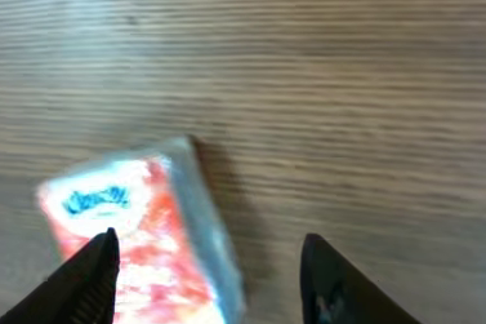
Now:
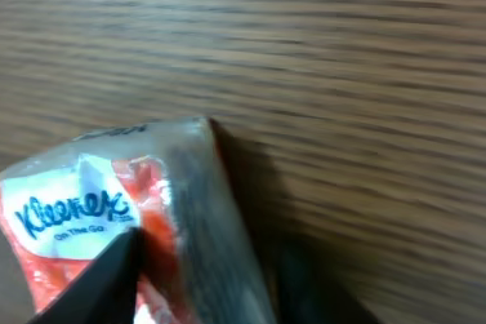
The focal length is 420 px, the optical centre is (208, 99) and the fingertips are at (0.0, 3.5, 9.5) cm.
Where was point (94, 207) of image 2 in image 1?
[116, 195]
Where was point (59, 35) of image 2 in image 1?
[73, 90]
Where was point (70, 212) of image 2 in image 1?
[99, 199]
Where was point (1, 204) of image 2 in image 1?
[51, 198]
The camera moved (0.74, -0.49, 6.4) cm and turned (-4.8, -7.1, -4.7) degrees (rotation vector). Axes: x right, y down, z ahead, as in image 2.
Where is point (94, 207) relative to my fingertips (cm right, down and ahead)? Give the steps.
In image 1: (116, 195)
Lens distortion: small
With the camera's turn undone = (116, 195) rotated by (4.8, 7.1, 4.7) degrees = (164, 152)
Shift in x = 164 − 94 = 70 px
Pixels from centre = 164 − 208 = -44 px
Depth = (focal length × move right − pixels from centre × move ahead) ÷ shift = (420 × 0.74 − (-44) × 6.4) ÷ 70 = (310.8 − (-281.6)) ÷ 70 = 592.4 ÷ 70 = 8.5 cm
Right of the camera = (x − centre x) × depth ÷ focal length = (94 − 208) × 8.5 ÷ 420 = -2.3 cm
Down from the camera = (y − centre y) × depth ÷ focal length = (207 − 99) × 8.5 ÷ 420 = 2.2 cm
From the fingertips = (right, down, depth) − fingertips = (-2.3, 2.2, 8.5) − (0.0, 3.5, 9.5) = (-2.3, -1.3, -1.0) cm
Is that point where the fingertips would close? maybe
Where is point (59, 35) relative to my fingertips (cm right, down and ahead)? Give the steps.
In image 1: (73, 90)
Lens distortion: small
With the camera's turn undone = (73, 90) rotated by (4.8, 7.1, 4.7) degrees = (130, 47)
Shift in x = 130 − 59 = 71 px
Pixels from centre = 130 − 208 = -78 px
Depth = (focal length × move right − pixels from centre × move ahead) ÷ shift = (420 × 0.74 − (-78) × 6.4) ÷ 71 = (310.8 − (-499.2)) ÷ 71 = 810 ÷ 71 = 11.4 cm
Right of the camera = (x − centre x) × depth ÷ focal length = (59 − 208) × 11.4 ÷ 420 = -4.0 cm
Down from the camera = (y − centre y) × depth ÷ focal length = (35 − 99) × 11.4 ÷ 420 = -1.7 cm
From the fingertips = (right, down, depth) − fingertips = (-4.0, -1.7, 11.4) − (0.0, 3.5, 9.5) = (-4.0, -5.2, 1.9) cm
Is that point where the fingertips would close? no
